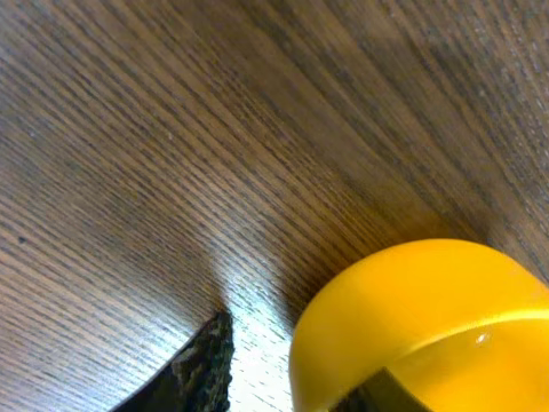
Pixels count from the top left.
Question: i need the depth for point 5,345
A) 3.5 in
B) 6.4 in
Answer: A)

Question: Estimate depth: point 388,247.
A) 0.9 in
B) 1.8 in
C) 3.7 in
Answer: C)

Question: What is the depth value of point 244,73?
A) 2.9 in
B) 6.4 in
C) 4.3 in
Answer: A)

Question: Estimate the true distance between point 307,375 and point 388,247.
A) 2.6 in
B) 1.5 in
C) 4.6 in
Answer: B)

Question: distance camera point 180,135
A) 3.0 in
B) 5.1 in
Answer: A)

